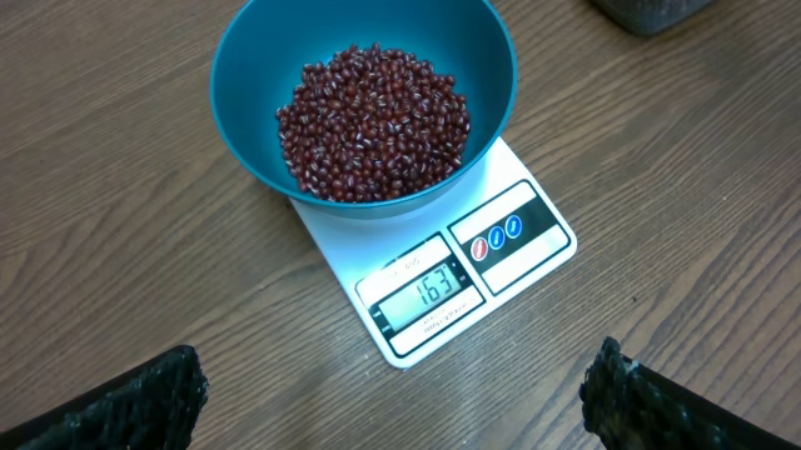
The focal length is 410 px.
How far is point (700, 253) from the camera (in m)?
0.288
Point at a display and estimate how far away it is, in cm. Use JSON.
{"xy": [438, 285], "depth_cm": 26.6}
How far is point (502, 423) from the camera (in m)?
0.253
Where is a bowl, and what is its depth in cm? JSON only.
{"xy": [284, 35], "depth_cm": 26.4}
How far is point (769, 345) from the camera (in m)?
0.266
